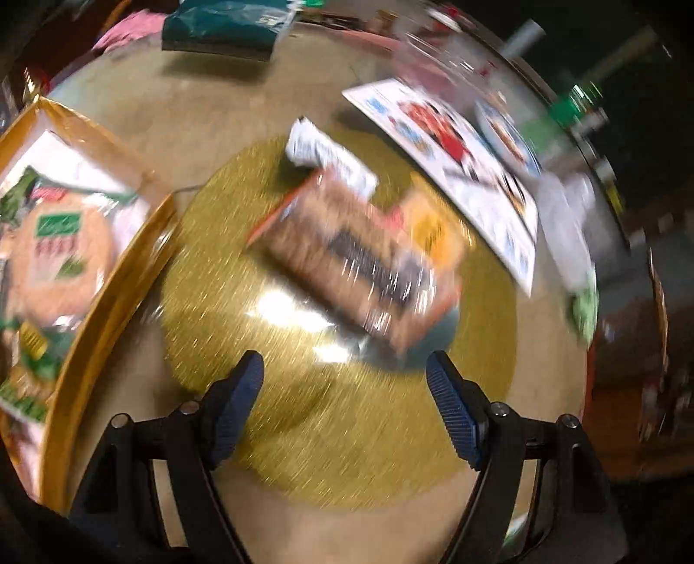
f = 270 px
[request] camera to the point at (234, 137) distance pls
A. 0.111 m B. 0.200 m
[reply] B
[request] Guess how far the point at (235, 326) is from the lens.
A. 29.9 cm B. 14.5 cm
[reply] B
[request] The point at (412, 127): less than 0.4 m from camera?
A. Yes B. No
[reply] A
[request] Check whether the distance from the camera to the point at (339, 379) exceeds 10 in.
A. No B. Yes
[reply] A
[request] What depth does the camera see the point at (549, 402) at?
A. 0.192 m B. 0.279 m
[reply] B
